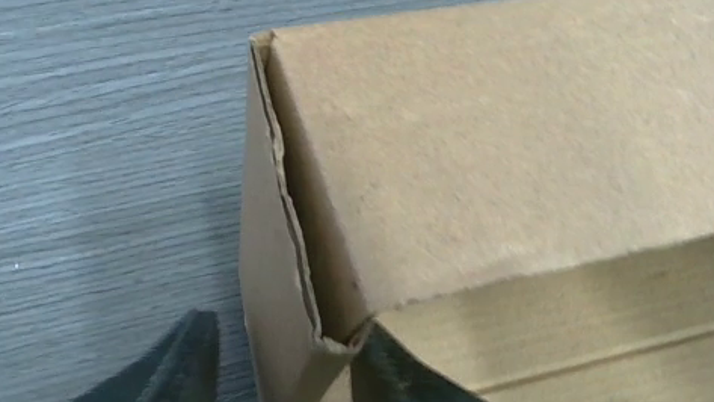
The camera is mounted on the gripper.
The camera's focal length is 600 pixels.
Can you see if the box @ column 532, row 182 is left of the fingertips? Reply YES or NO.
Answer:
NO
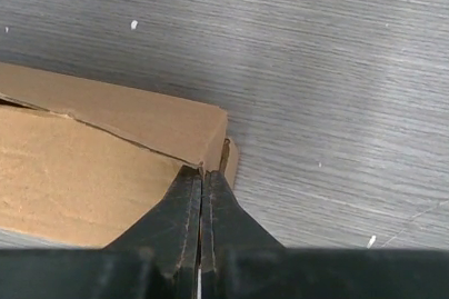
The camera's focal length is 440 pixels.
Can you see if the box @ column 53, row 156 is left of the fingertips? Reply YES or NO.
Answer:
YES
